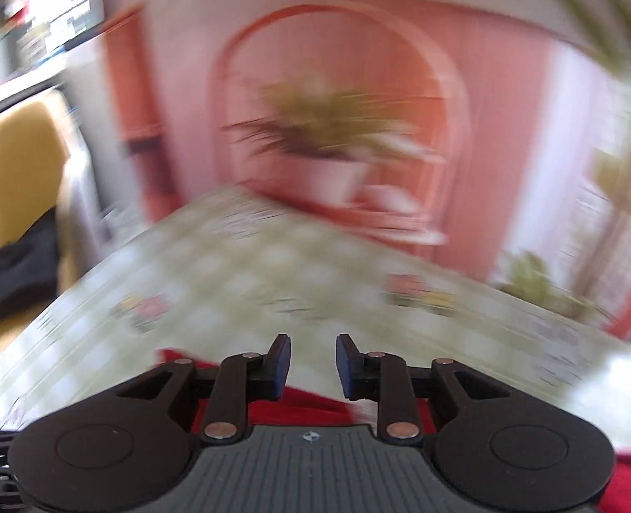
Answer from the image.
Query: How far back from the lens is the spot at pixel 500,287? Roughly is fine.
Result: Maybe 45 cm.
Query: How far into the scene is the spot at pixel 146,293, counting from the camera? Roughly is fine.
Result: The spot at pixel 146,293 sits about 32 cm away.
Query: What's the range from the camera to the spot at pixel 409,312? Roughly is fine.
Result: Roughly 29 cm from the viewpoint.
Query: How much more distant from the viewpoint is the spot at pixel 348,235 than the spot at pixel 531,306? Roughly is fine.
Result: Roughly 11 cm farther from the camera.
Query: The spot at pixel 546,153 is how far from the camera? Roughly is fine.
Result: Roughly 31 cm from the viewpoint.
